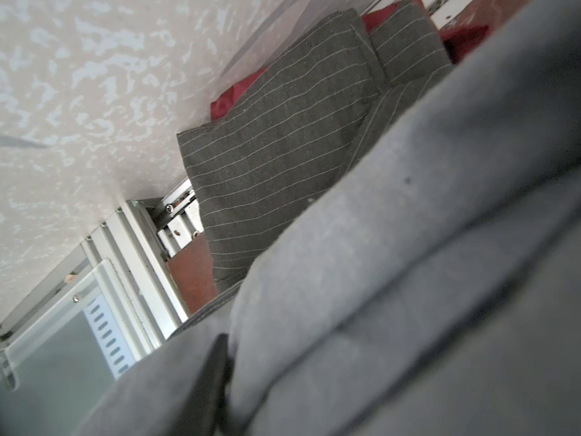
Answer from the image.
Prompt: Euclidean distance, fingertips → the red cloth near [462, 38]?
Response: roughly 9.5 in

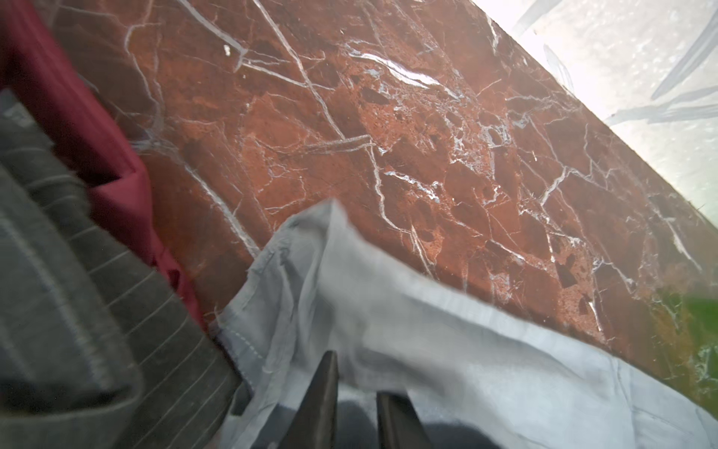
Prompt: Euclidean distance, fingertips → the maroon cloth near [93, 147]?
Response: roughly 5.5 in

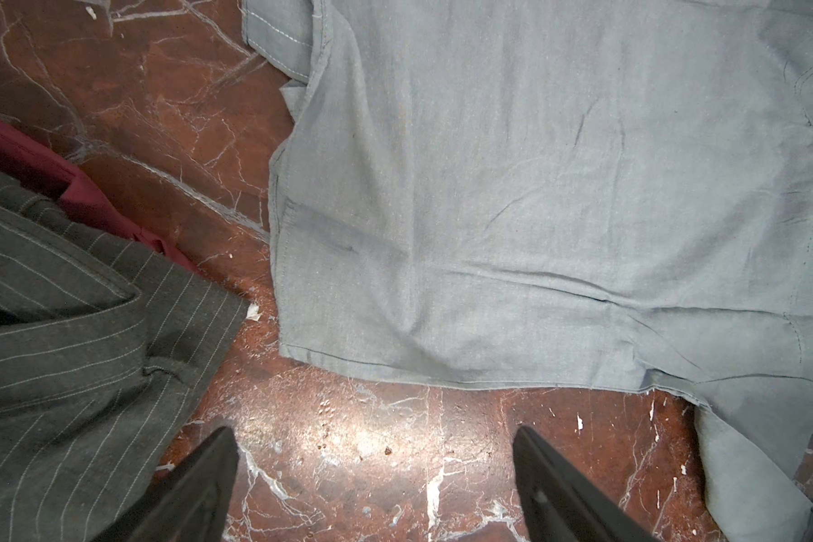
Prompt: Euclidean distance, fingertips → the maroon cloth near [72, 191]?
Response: roughly 7.8 in

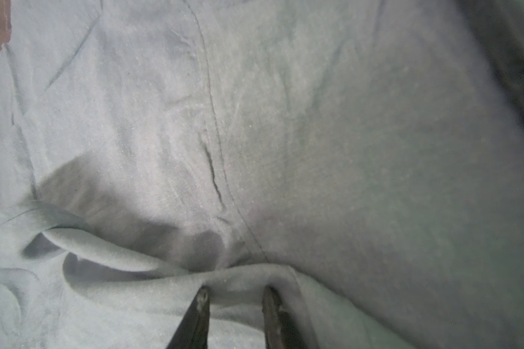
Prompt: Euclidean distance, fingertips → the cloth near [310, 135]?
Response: roughly 3.1 in

